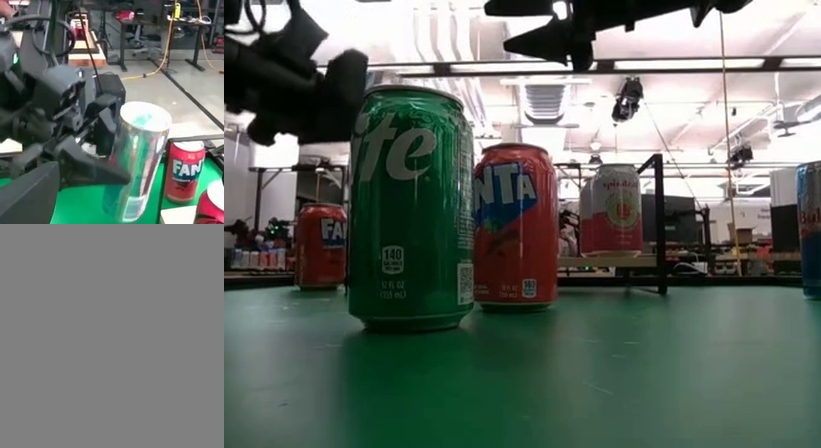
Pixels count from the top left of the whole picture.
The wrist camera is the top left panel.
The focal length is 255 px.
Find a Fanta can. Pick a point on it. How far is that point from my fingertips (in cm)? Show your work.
Where the fingertips would meet: pixel (147, 174), depth ~ 10.9 cm
Fanta can: pixel (184, 170), depth ~ 44.6 cm
Ahead = object depth - fingertip depth = 44.6 - 10.9 = 33.7 cm
Right of the fingertips ~ 9.8 cm
Down from the fingertips ~ 5.1 cm
Total distance = sqrt(ahead**2 + right**2 + down**2) = sqrt(33.7**2 + 9.8**2 + 5.1**2) = 35.5 cm
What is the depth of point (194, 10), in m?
3.765
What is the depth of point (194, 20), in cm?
351.4
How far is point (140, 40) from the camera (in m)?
4.551
